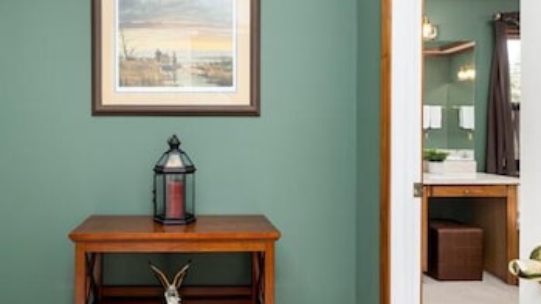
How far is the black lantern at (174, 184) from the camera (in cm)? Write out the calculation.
Opposite edges: (174, 134), (174, 224)
Actual size ≈ 39.4 cm
Size in pixels = 224 - 134 = 90 px
Focal length ≈ 550 px
Distance from the camera = focal length × actual size / size in pixels = 550 × 39.4 / 90 = 240.8 cm
